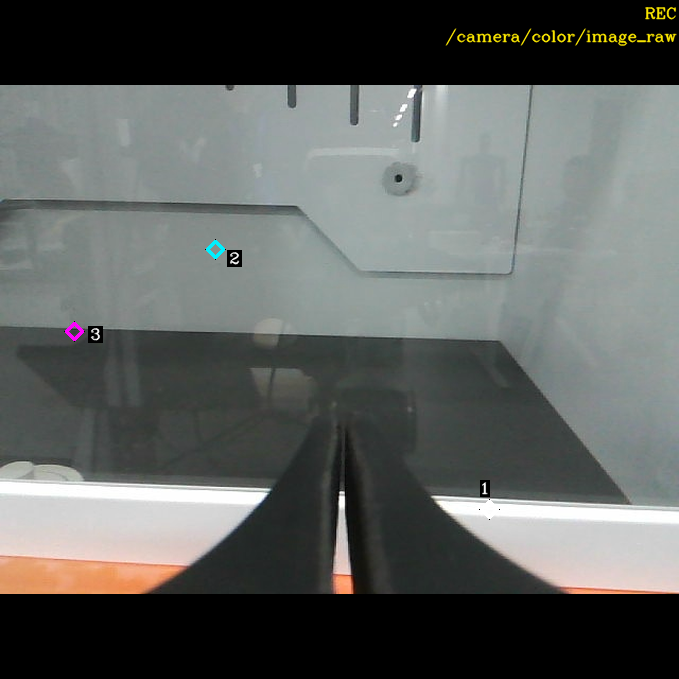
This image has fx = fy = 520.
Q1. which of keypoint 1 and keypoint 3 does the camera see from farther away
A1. Keypoint 3.

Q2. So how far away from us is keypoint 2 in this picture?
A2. 0.95 m.

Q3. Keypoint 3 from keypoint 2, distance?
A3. 0.32 m.

